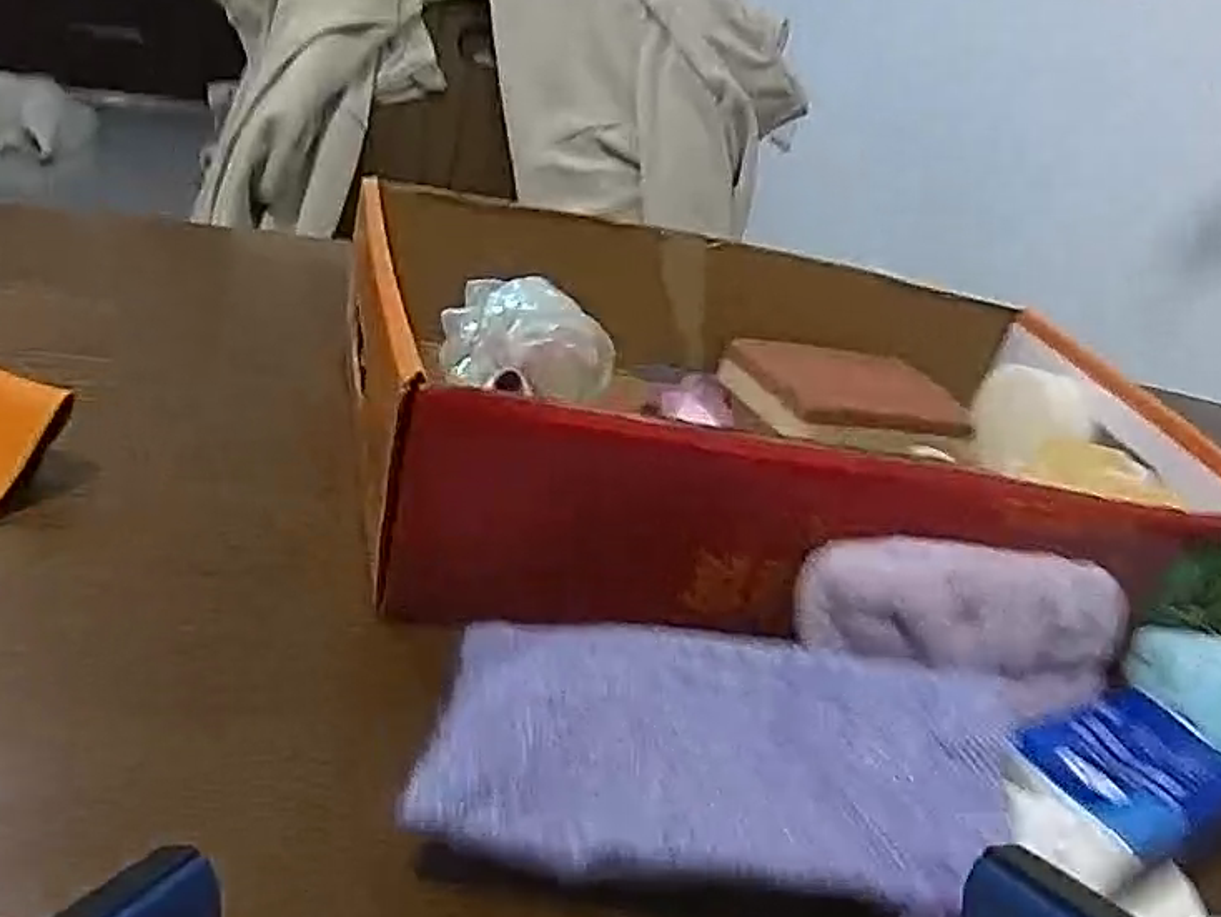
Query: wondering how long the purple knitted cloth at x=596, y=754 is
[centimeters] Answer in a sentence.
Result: I'd guess 13.1 cm.
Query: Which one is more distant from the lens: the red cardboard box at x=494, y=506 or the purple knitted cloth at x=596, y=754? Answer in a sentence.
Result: The red cardboard box lies farther out.
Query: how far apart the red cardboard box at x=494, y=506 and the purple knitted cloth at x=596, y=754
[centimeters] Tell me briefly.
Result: About 8.3 cm, straight-line.
